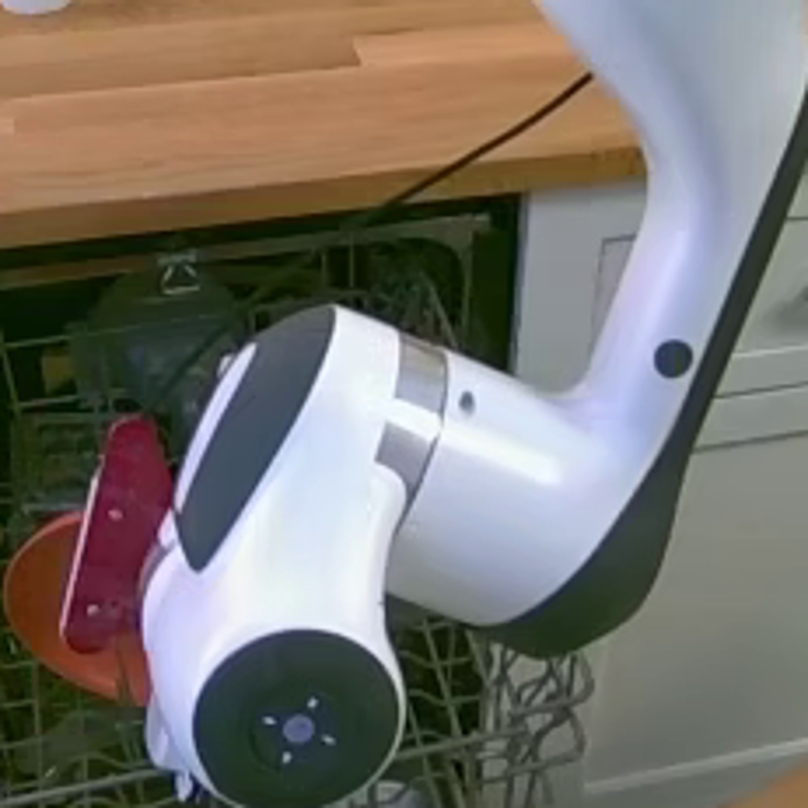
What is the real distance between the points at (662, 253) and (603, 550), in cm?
11.1
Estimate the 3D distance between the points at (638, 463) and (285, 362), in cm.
13.4
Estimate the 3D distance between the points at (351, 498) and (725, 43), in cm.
19.2
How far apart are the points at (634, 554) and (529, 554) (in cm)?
4.0
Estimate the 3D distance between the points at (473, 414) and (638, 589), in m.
0.093
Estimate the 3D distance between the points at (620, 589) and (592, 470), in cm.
4.6
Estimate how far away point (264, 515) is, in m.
0.466
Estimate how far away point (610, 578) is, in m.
0.496
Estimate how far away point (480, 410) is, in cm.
49.4
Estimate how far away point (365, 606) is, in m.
0.452
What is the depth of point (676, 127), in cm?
42.8
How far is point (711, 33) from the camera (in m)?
0.405
